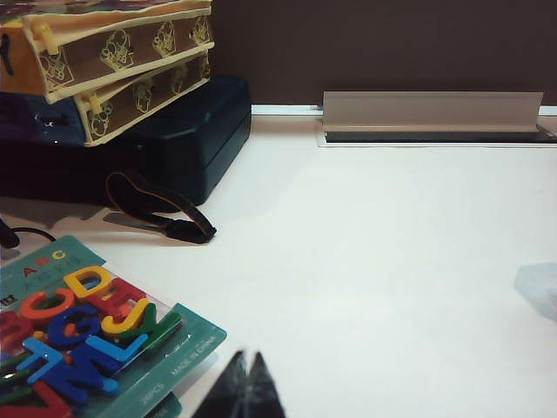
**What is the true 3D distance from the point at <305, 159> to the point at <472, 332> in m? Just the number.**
0.331

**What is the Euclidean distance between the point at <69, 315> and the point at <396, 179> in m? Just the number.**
0.394

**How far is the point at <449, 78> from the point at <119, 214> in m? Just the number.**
0.579

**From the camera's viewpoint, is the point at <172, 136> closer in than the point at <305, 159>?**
Yes.

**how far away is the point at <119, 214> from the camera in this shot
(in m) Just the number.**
0.434

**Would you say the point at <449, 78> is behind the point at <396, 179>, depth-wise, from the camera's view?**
Yes.

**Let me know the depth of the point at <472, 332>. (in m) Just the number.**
0.295

